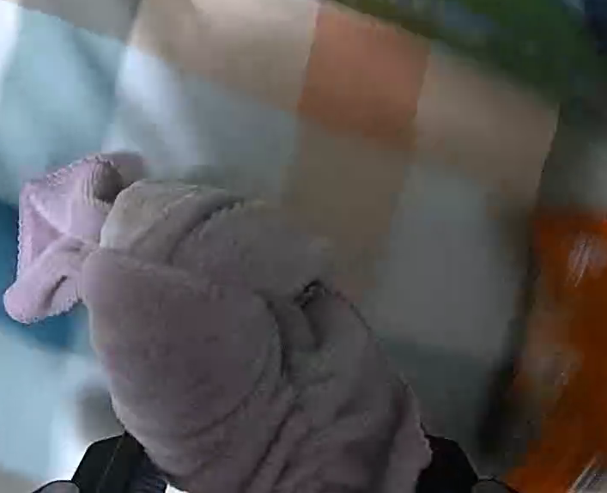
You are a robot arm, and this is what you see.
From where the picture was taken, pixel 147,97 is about 0.117 meters away.
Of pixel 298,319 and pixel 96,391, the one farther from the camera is pixel 96,391.
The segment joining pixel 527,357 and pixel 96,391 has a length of 0.119 meters.
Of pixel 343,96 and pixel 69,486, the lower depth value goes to pixel 69,486.
